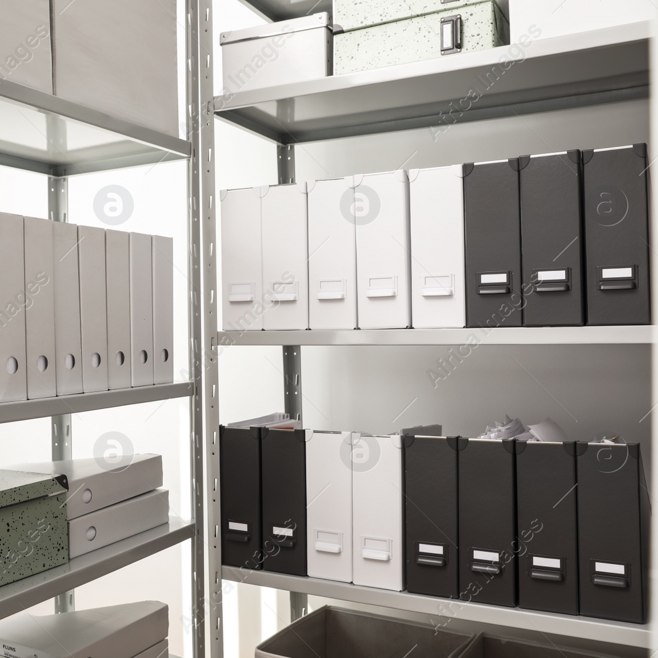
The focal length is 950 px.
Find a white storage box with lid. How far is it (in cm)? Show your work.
Location: (102, 480)
Opposite edges: (8, 468), (161, 477)
Apparent size = √((161 − 8)² + (477 − 468)²) = 153 px
Physical size ≈ 28.7 cm
Distance from the camera = focal length × physical size ÷ apparent size = 950 × 28.7 ÷ 153 = 178.2 cm
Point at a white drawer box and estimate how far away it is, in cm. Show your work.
Location: (277, 53)
Opposite edges: (222, 66), (332, 39)
Apparent size = √((332 − 222)² + (66 − 39)²) = 113 px
Physical size ≈ 21.7 cm
Distance from the camera = focal length × physical size ÷ apparent size = 950 × 21.7 ÷ 113 = 182.4 cm
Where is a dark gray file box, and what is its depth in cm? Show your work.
Location: (617, 235)
Opposite edges: (615, 150), (617, 324)
Apparent size = √((617 − 615)² + (324 − 150)²) = 174 px
Physical size ≈ 27.8 cm
Distance from the camera = focal length × physical size ÷ apparent size = 950 × 27.8 ÷ 174 = 151.8 cm
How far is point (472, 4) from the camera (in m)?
1.650
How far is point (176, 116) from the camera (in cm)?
187.9
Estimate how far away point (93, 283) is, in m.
1.687
